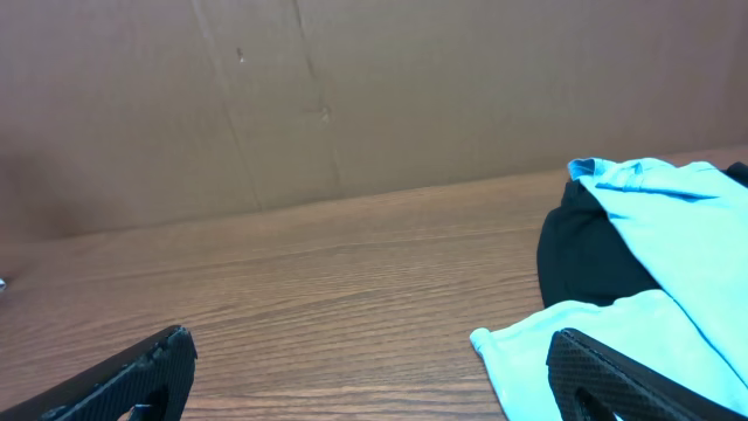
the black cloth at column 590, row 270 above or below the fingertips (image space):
Above
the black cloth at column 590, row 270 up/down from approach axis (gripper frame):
13.8 cm down
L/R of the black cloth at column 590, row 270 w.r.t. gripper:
Right
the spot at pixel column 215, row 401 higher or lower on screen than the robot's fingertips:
Lower
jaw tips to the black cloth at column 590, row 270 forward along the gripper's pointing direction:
24.1 cm
